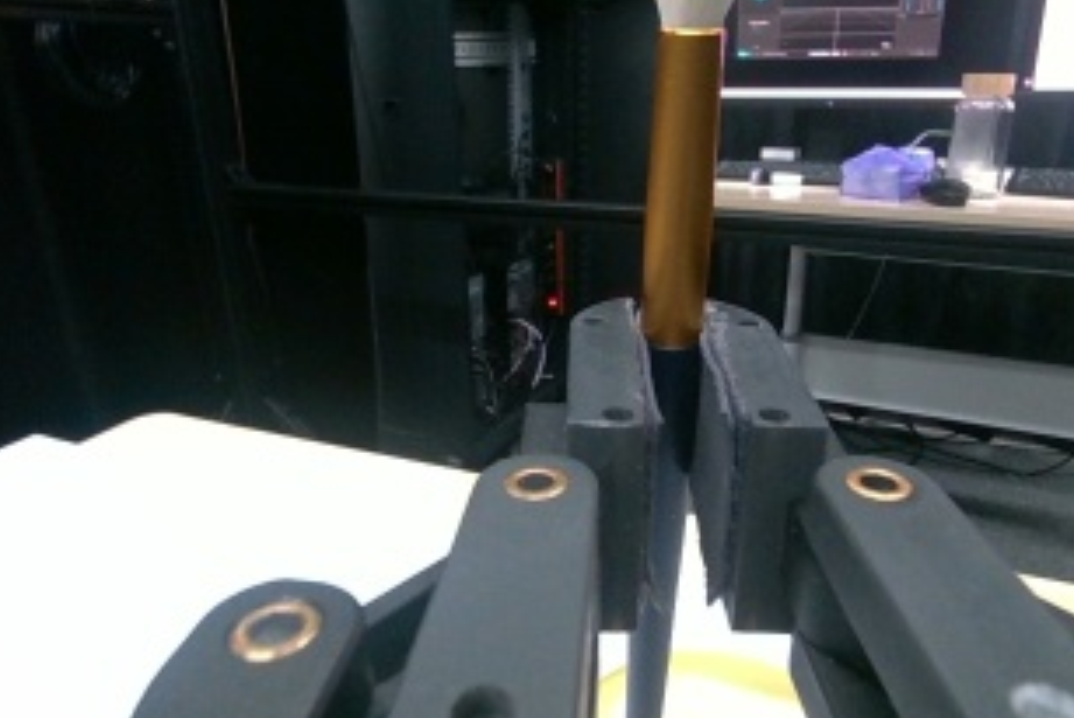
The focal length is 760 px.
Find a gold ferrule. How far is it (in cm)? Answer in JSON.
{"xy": [690, 47], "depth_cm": 8.9}
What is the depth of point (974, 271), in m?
1.52
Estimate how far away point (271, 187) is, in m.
1.37
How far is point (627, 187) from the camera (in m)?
1.81
